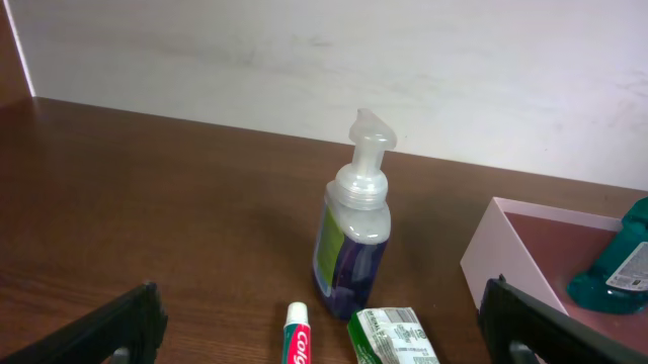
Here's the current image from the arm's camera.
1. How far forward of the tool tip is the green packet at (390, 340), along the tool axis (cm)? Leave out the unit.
9.3
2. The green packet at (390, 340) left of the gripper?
no
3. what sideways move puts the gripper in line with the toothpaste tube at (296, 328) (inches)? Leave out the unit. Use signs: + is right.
-0.8
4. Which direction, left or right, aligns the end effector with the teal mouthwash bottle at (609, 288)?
right
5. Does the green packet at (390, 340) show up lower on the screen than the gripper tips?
yes
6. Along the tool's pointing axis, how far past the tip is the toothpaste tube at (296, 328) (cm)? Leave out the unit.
10.5
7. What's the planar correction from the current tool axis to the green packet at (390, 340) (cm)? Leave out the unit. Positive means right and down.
(4.8, 13.5)
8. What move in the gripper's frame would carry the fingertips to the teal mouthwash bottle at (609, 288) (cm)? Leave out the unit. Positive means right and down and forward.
(28.1, 16.3, 17.3)
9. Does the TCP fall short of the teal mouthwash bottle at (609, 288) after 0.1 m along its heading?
yes
